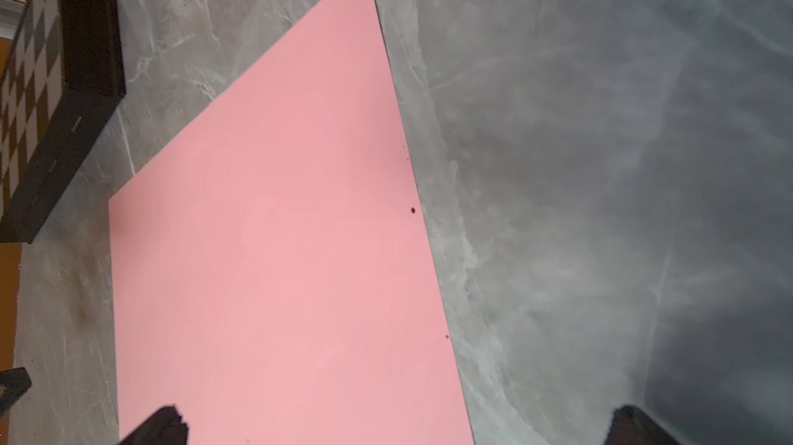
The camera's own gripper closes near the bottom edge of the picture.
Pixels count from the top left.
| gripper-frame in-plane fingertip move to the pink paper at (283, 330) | left 2 in, then down 2 in |
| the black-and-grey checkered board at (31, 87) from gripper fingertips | 18 in |
